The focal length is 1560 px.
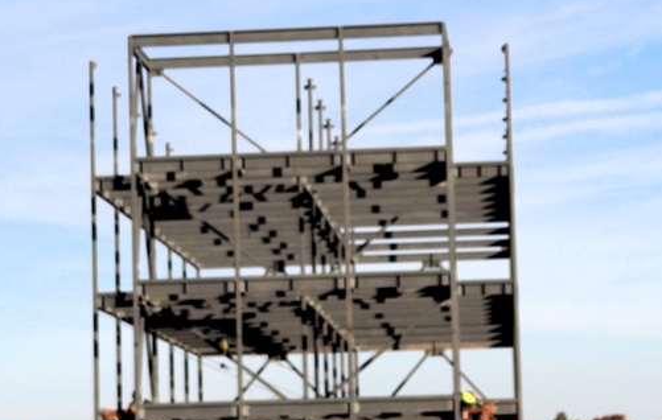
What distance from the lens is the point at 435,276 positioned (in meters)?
40.5

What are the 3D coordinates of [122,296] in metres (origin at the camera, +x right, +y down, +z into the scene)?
(-5.49, 2.28, 41.00)

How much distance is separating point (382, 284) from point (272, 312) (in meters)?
3.74

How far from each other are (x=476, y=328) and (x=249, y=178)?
11404 millimetres

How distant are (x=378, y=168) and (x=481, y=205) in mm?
4553

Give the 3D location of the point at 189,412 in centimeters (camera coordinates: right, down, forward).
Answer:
(-361, 517, 3964)

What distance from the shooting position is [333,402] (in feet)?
129

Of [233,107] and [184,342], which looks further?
[184,342]

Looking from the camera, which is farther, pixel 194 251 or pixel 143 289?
pixel 194 251

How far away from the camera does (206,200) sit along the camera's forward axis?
137 ft

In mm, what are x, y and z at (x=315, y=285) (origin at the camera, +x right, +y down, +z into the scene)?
(-408, 1958, 40146)

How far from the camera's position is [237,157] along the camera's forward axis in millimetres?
39925

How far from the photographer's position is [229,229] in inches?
1786

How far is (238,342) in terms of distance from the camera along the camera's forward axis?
37080 mm

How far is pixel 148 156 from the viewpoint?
4153cm

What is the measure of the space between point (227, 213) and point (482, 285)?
7382 millimetres

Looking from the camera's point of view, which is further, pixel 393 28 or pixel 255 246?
pixel 255 246

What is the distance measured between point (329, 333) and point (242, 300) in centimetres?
678

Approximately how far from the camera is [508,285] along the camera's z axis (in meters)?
42.2

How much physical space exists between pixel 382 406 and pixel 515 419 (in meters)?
6.20

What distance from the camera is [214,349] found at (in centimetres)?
5021
